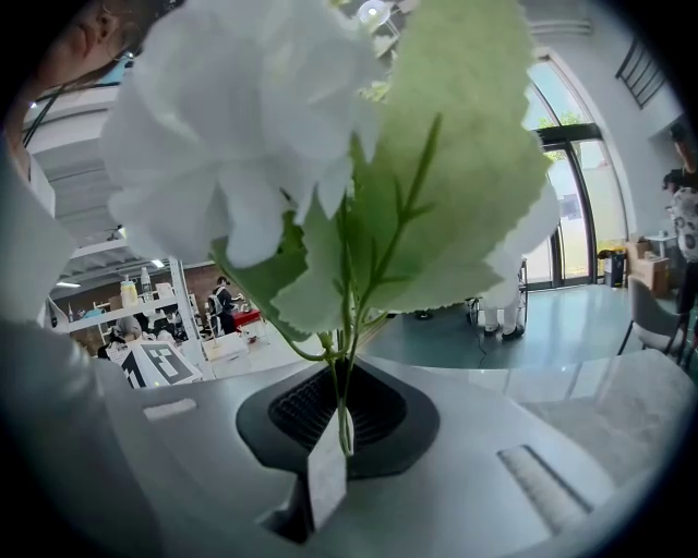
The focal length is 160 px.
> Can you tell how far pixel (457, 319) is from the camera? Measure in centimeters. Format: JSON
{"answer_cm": 209}
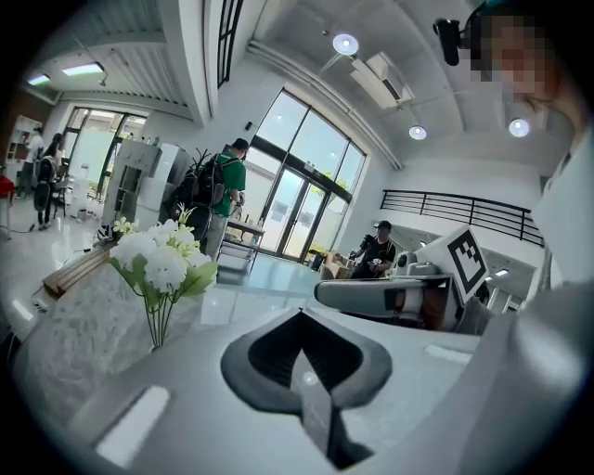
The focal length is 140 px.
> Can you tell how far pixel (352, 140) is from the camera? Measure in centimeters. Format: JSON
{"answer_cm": 393}
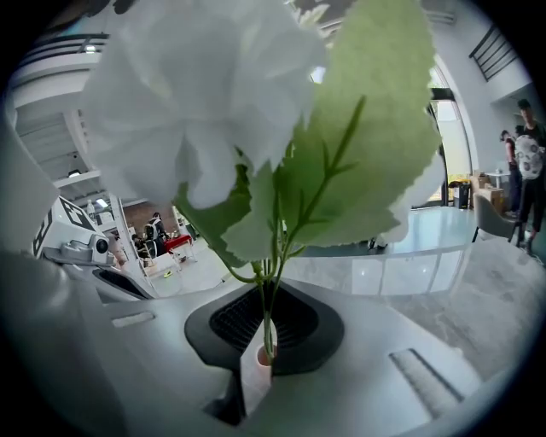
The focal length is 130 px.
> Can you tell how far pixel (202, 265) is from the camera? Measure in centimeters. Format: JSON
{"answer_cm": 290}
